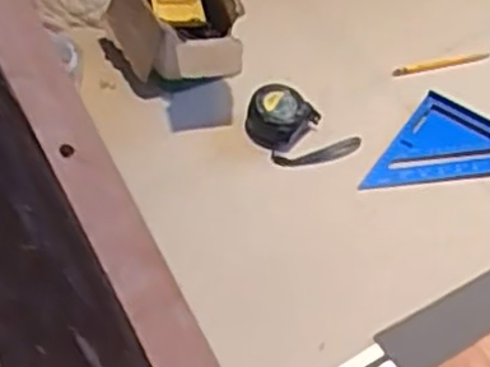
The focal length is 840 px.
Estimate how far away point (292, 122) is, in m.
0.993
